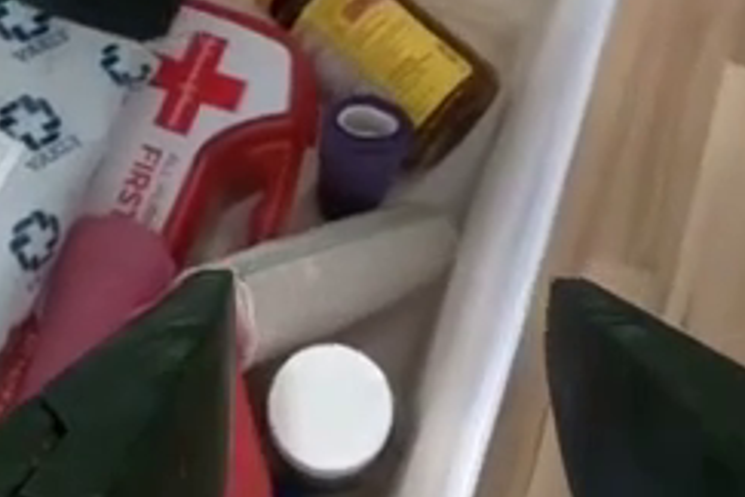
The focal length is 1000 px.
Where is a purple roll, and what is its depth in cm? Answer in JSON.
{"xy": [366, 148], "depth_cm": 46.7}
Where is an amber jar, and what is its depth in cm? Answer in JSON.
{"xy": [384, 41], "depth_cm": 50.6}
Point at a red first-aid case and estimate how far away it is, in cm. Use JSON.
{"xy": [219, 99], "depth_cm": 48.2}
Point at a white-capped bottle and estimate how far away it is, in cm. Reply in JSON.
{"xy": [332, 409], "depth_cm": 39.7}
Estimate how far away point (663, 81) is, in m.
0.59
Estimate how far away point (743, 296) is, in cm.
53.7
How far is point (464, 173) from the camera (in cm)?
54.2
